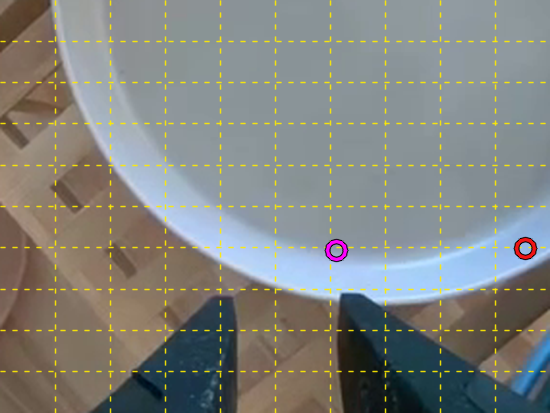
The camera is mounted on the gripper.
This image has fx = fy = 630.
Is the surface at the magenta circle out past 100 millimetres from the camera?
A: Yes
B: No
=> A
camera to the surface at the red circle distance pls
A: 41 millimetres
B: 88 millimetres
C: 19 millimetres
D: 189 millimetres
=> D
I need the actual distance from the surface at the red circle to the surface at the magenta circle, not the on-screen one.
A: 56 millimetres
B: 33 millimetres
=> A
